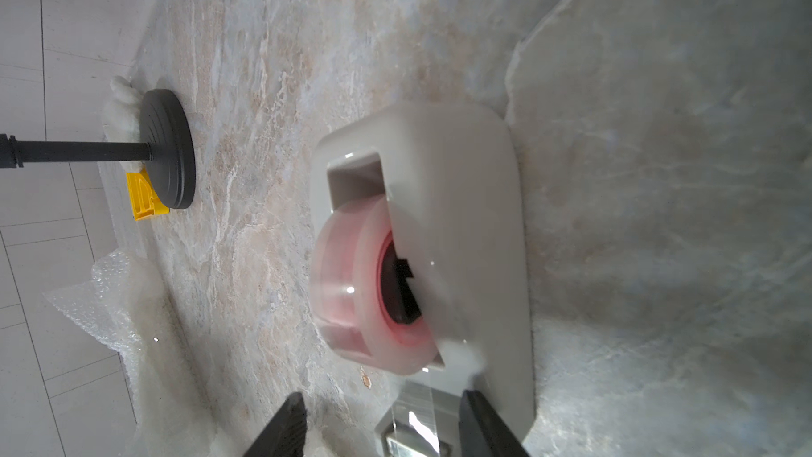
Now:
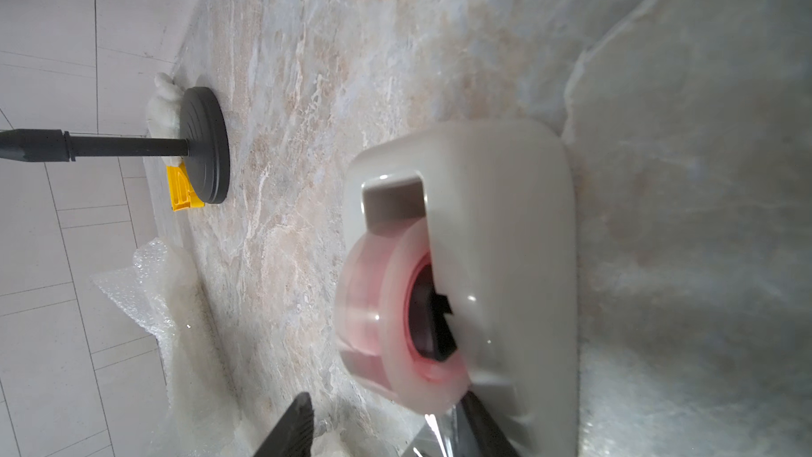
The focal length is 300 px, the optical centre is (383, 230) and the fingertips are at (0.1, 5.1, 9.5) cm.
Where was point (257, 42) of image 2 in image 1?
[219, 42]
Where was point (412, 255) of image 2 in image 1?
[380, 231]
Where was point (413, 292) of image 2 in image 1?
[383, 265]
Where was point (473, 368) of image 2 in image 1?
[436, 327]
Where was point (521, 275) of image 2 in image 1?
[474, 241]
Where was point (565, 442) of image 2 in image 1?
[524, 397]
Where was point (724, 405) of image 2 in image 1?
[647, 343]
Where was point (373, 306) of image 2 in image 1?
[347, 280]
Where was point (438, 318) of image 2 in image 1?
[402, 284]
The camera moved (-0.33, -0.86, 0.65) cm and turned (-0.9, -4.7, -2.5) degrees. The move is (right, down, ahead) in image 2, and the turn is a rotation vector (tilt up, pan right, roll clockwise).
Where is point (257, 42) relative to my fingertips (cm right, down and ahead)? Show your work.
Match in image 1: (219, 42)
Lens distortion: small
Corrected for the turn = (219, 42) rotated by (0.9, 4.7, 2.5) degrees = (256, 37)
Parallax in y = 37 − 42 = -5 px, too small to triangulate
Depth by eye ≈ 23.1 cm
Right of the camera ≈ -9.7 cm
Down from the camera ≈ -13.6 cm
Offset = (right, down, depth) − fingertips = (-9.7, -13.6, 23.1) − (0.1, 5.1, 9.5) = (-9.8, -18.7, 13.6) cm
Between the fingers? no
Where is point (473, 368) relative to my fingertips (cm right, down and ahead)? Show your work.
Match in image 1: (436, 327)
Lens distortion: small
Corrected for the turn = (436, 327) rotated by (0.9, 4.7, 2.5) degrees = (457, 326)
Parallax in y = 326 − 368 = -42 px
Pixels from centre = 326 − 230 = 96 px
Depth = (focal length × move down − pixels from centre × move ahead) / parallax = (300 × (-0.86) − 96 × 0.65) / (-42) = (-258 − 62.4) / (-42) = -320.4 / (-42) = 7.6 cm
Right of the camera ≈ 2.3 cm
Down from the camera ≈ 3.3 cm
Offset = (right, down, depth) − fingertips = (2.3, 3.3, 7.6) − (0.1, 5.1, 9.5) = (2.2, -1.8, -1.9) cm
Between the fingers? no
